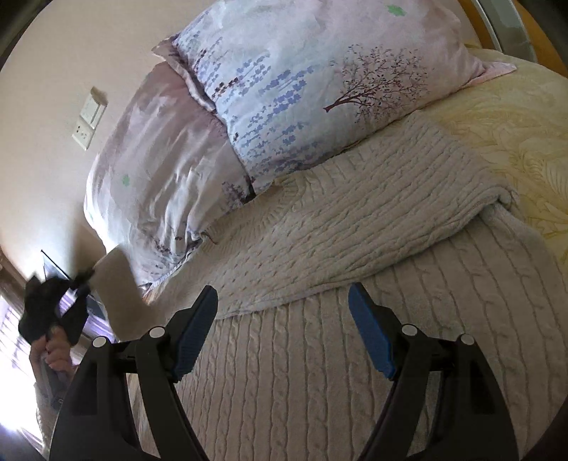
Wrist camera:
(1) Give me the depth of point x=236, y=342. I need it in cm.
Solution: 16.4 cm
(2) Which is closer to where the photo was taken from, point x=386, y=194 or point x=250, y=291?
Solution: point x=386, y=194
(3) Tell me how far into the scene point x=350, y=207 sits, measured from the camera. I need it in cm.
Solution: 17.6 cm
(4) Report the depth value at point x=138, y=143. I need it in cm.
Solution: 31.1 cm
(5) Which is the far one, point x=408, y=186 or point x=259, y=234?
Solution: point x=259, y=234
